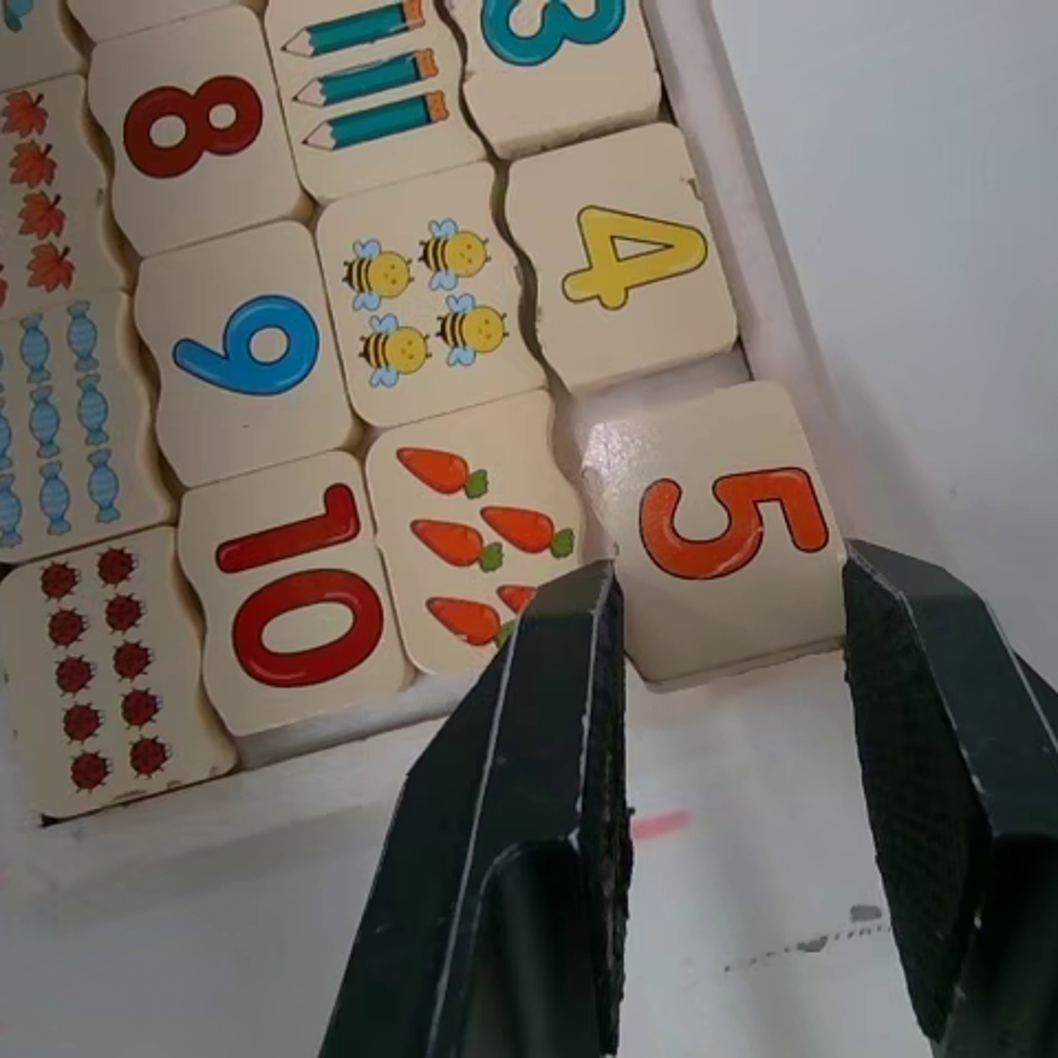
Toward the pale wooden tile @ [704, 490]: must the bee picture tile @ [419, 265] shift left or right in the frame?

Right

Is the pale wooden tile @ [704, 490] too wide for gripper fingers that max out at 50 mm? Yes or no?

No

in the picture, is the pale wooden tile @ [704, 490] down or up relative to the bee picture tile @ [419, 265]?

Down

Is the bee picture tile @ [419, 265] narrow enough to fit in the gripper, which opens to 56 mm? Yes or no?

Yes

